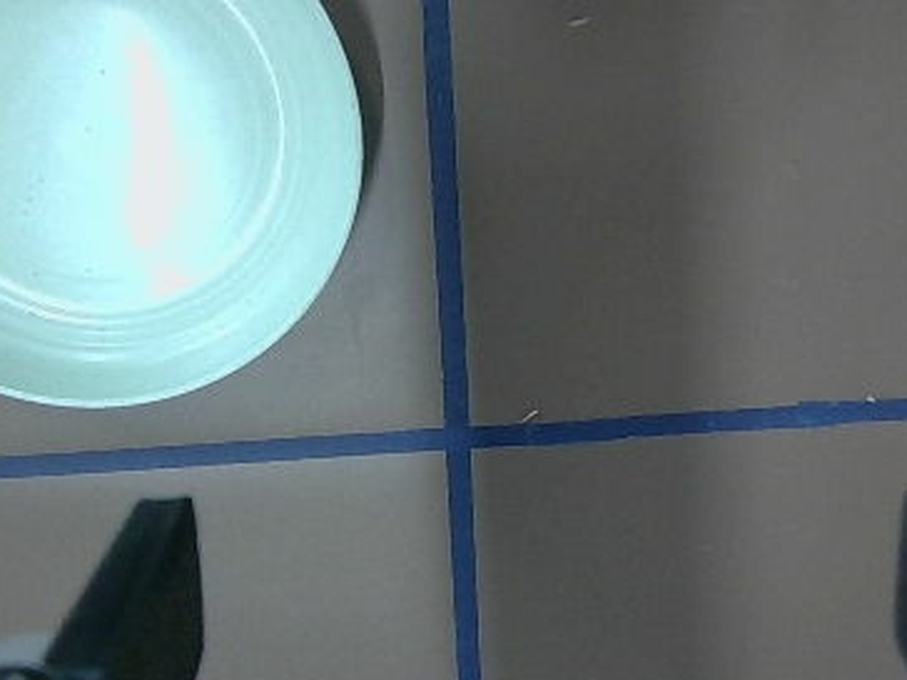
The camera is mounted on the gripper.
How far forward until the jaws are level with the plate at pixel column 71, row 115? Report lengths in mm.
266
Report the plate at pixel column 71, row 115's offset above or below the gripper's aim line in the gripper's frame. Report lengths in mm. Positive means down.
-27
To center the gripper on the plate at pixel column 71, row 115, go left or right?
left
